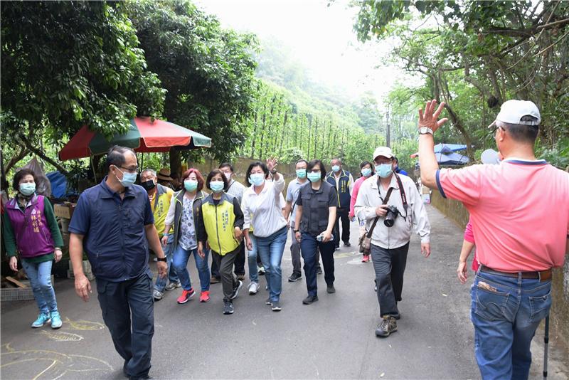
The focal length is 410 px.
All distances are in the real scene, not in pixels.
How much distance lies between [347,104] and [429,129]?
78.1m

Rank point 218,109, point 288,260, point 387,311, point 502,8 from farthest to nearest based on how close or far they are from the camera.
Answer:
point 218,109
point 288,260
point 502,8
point 387,311

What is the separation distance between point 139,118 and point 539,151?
265 inches

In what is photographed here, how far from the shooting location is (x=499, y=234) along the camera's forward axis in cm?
231

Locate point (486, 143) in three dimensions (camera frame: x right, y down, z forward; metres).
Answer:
(5.42, -1.25, 11.06)

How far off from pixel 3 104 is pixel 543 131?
873 centimetres

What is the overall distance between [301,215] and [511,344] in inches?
136

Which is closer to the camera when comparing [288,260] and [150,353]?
[150,353]

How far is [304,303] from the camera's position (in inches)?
210

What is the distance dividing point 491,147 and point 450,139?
46.3ft

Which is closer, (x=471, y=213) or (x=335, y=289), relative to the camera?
(x=471, y=213)

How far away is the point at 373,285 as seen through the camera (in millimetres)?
6176

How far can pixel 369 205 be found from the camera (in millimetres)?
4695

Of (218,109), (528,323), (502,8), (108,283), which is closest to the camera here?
(528,323)

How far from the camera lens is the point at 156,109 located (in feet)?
26.8

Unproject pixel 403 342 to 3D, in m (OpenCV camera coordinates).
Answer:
(1.19, 1.53, 4.12)

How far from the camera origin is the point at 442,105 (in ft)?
8.04

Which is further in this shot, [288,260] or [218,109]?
[218,109]

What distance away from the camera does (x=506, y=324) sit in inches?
91.0

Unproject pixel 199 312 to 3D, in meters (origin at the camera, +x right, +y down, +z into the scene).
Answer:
(-1.07, 1.55, 5.20)

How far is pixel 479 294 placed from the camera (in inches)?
94.3

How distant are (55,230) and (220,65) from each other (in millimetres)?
6168

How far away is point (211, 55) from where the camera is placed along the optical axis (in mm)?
9828
